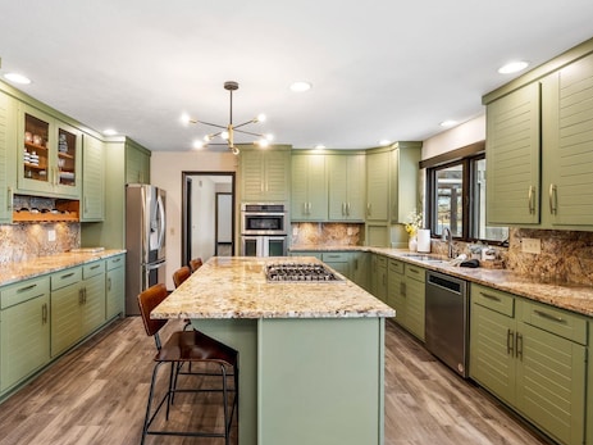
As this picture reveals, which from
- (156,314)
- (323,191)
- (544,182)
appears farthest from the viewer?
(323,191)

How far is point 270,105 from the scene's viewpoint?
135 inches

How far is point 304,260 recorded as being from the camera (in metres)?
3.70

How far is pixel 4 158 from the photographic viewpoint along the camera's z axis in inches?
109

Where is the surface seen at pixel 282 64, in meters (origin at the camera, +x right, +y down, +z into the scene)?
(-0.11, -1.10, 2.53)

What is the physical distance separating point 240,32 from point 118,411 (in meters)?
2.57

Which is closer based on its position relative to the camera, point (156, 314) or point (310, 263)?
point (156, 314)

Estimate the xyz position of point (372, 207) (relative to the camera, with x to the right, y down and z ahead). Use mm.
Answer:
(1106, -232, 5578)

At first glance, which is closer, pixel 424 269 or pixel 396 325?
pixel 424 269

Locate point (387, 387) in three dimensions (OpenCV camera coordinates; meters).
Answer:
(0.70, 1.29, 2.94)

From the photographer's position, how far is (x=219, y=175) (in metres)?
5.74

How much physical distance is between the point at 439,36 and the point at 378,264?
3.27 meters

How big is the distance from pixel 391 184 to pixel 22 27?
4.55 m

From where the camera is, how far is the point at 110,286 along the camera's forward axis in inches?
166

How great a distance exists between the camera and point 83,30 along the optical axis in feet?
6.44

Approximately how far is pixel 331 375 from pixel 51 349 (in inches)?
103

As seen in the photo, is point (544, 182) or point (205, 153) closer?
point (544, 182)

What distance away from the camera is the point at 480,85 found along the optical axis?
120 inches

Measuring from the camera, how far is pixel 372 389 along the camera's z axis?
6.03 ft

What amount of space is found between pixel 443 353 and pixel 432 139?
2.79m

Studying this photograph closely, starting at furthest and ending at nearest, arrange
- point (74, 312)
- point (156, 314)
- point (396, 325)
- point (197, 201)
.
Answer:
point (197, 201)
point (396, 325)
point (74, 312)
point (156, 314)

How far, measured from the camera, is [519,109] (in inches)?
114

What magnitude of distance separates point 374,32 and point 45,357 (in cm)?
349
